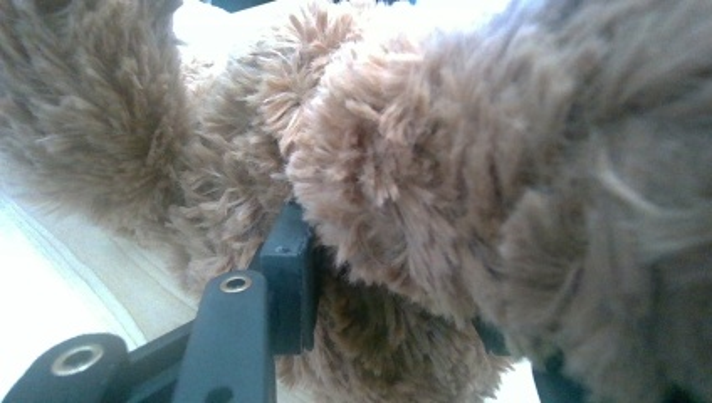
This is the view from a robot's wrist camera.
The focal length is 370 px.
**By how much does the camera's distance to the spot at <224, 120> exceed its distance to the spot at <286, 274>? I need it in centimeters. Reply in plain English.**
My estimate is 2.4 cm.

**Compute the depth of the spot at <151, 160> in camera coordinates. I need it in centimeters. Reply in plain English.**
Its depth is about 11.7 cm.

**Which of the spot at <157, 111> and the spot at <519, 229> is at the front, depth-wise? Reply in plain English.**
The spot at <519, 229> is nearer the lens.

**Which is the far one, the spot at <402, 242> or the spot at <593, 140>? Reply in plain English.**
The spot at <402, 242> sits farther back.

